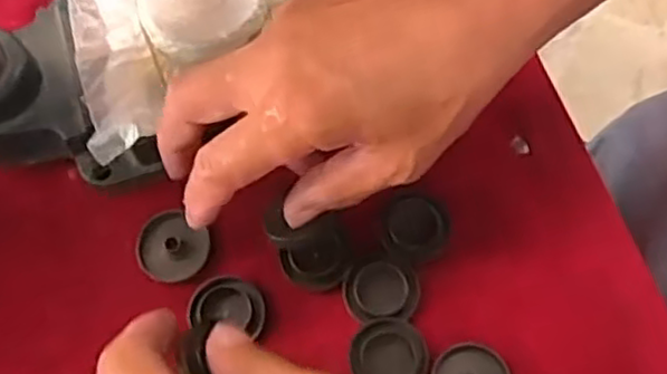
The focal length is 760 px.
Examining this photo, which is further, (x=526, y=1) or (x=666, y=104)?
(x=666, y=104)

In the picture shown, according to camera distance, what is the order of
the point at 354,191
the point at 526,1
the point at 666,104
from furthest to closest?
the point at 666,104, the point at 354,191, the point at 526,1

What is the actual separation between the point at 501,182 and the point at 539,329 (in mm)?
71

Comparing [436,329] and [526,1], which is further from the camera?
[436,329]

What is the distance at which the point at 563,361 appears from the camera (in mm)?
325

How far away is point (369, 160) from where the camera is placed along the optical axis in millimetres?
294

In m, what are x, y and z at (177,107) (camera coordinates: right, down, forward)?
(-0.062, -0.031, 0.302)

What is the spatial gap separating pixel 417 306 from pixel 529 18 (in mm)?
133

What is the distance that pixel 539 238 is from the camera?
343mm

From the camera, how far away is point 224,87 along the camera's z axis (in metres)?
0.291

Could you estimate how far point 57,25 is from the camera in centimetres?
37.7

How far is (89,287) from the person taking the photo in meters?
0.350

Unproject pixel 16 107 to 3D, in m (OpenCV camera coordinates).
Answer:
(-0.144, -0.036, 0.346)

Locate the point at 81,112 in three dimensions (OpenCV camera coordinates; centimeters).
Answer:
(-11.7, -3.5, 35.2)

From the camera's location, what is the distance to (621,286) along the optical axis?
0.332m

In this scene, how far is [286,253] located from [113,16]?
0.143 metres

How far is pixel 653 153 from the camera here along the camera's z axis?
18.74 inches

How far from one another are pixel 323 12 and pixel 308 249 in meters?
0.115

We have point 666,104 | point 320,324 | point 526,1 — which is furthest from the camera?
point 666,104

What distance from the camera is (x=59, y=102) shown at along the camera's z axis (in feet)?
1.159

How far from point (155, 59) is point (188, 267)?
0.316 feet

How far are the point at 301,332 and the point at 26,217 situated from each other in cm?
14.5

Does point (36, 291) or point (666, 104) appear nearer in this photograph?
point (36, 291)
